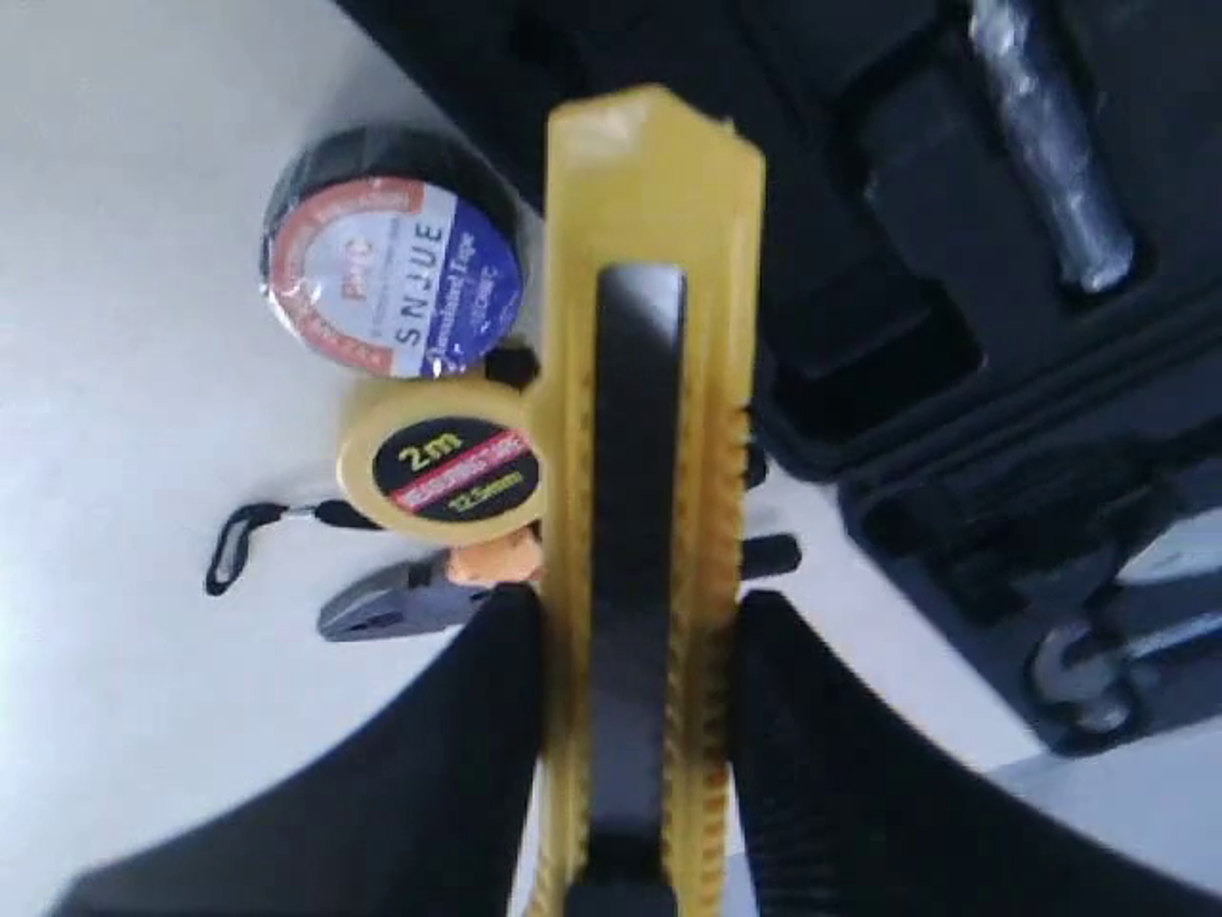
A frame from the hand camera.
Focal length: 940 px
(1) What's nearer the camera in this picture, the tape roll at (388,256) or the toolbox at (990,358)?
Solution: The tape roll is closer.
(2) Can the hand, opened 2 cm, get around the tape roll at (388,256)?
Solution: No
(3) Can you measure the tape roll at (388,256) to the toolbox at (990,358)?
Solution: They're about 137 mm apart.
